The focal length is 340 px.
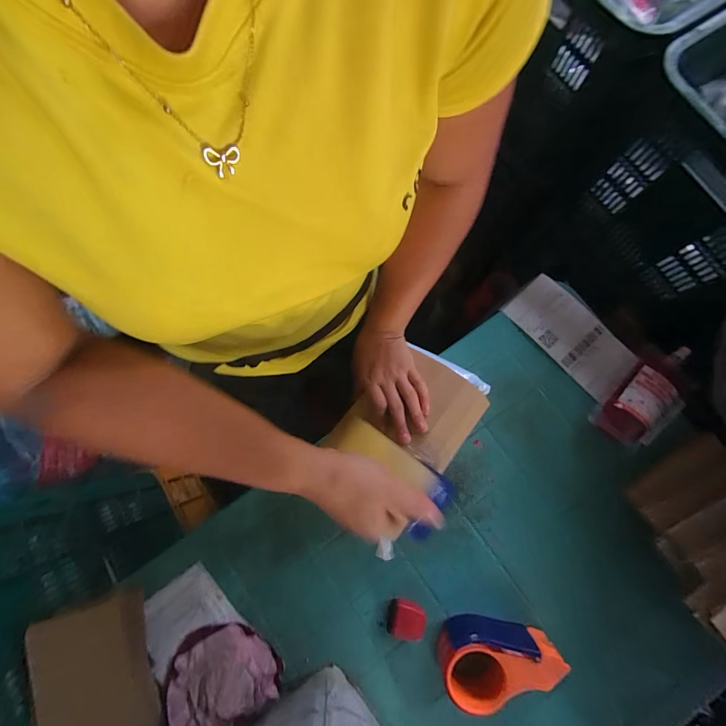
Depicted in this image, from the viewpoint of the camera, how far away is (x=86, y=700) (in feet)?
1.469

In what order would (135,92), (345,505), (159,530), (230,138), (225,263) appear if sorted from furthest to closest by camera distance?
(159,530), (345,505), (225,263), (230,138), (135,92)

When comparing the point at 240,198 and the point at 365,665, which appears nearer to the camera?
the point at 240,198

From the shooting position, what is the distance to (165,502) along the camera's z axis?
3.006 ft

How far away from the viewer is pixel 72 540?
0.621m

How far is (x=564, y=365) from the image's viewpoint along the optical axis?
1.824ft

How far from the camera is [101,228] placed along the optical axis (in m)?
0.144

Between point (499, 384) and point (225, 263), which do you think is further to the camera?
point (499, 384)

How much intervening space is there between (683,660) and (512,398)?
16.33 inches

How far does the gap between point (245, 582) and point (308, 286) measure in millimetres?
490

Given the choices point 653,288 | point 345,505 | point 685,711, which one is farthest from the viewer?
point 653,288

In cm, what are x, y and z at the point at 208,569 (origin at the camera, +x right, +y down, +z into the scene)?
(-22.9, 30.7, 50.9)

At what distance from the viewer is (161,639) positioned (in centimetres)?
47.0

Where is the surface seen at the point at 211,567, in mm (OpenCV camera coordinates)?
(-226, 305, 511)

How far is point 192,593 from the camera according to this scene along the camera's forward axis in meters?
0.495

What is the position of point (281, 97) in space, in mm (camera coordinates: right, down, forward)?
(-34, -112, 145)

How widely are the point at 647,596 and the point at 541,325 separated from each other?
1.378 ft

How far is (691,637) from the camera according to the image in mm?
479

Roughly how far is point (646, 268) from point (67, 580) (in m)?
1.138

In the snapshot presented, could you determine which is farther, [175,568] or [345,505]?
[175,568]

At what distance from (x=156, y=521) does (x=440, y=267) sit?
907 millimetres

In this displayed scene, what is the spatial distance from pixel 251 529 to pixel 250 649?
15.7 centimetres

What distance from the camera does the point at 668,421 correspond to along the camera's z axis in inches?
20.72
